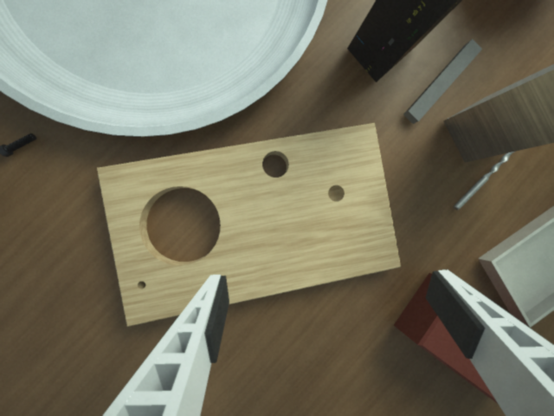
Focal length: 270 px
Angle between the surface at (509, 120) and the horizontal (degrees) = 90
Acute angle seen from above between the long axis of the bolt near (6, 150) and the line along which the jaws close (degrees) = 29
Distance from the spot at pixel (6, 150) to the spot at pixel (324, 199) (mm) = 174
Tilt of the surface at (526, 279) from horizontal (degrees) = 0
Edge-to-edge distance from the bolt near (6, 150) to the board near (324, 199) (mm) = 39
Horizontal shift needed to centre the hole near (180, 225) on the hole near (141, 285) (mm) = 38
